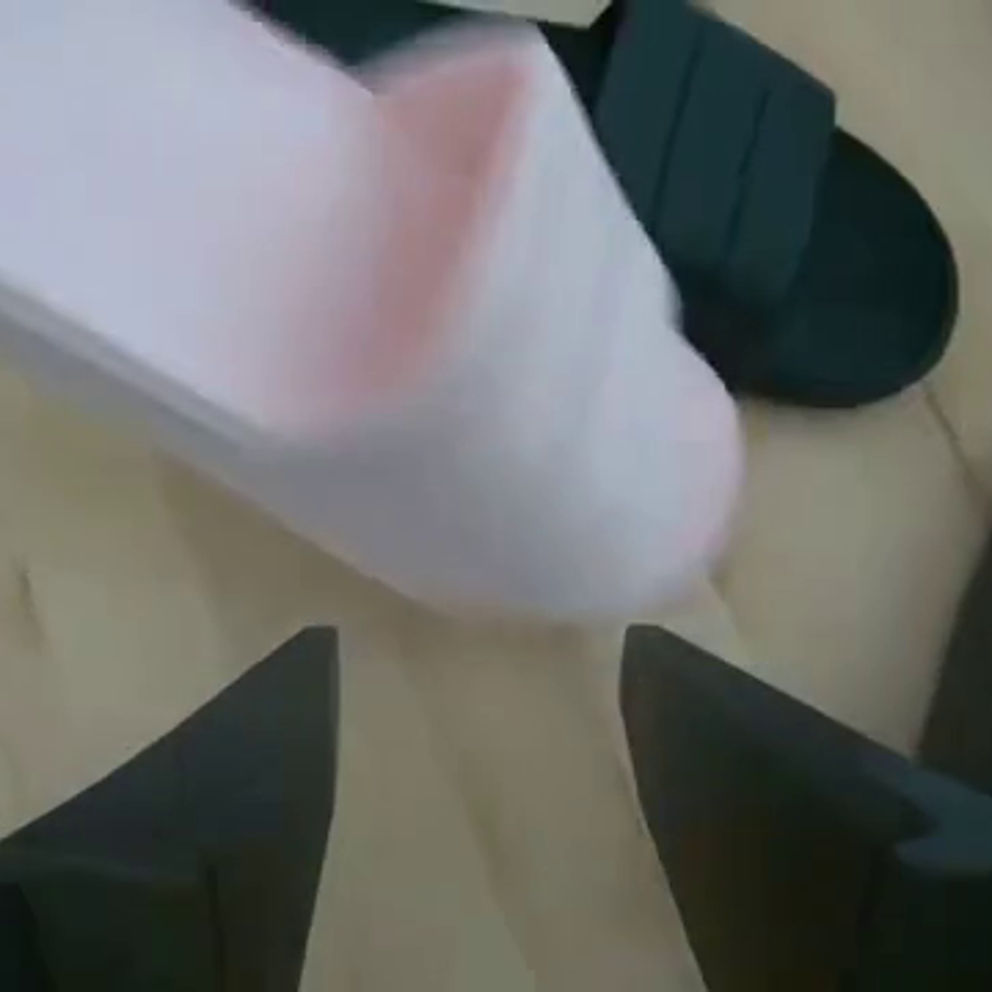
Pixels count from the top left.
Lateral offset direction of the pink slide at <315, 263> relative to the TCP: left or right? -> left
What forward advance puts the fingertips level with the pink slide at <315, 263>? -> 5.9 centimeters
